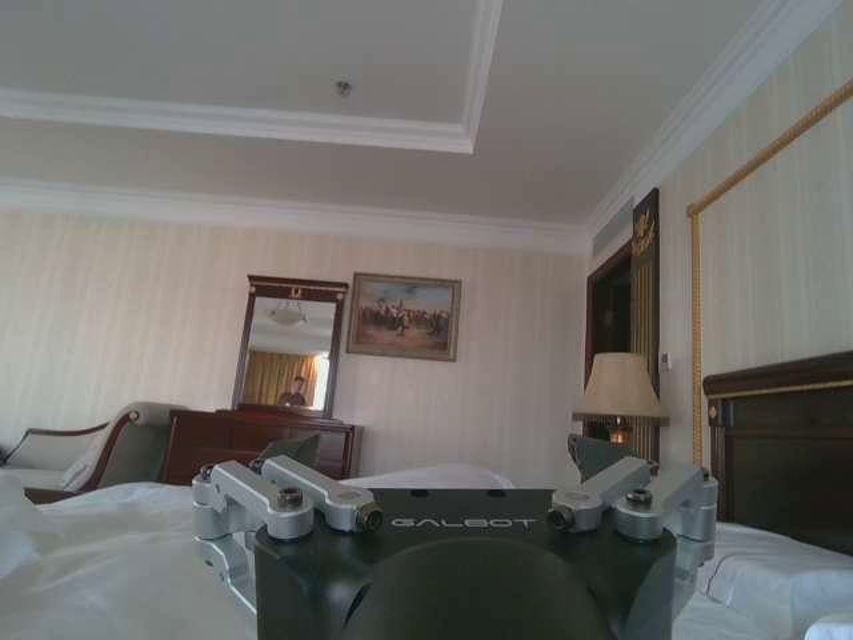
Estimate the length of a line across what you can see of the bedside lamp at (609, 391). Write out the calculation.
Actual size ~ 40.3 cm
Endpoints: (595, 355), (627, 437)
Size in the image = sqrt((627 - 595)**2 + (437 - 355)**2) = 88 px
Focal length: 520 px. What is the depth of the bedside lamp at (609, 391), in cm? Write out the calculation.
Depth = focal length * actual size / size in the image = 520 * 40.3 / 88 = 238.1 cm
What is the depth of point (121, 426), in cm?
294.9
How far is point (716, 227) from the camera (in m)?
2.150
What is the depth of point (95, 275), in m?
3.864
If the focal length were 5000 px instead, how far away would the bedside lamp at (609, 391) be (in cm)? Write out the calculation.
Depth = focal length * actual size / size in the image = 5000 * 40.3 / 88 = 2289.8 cm
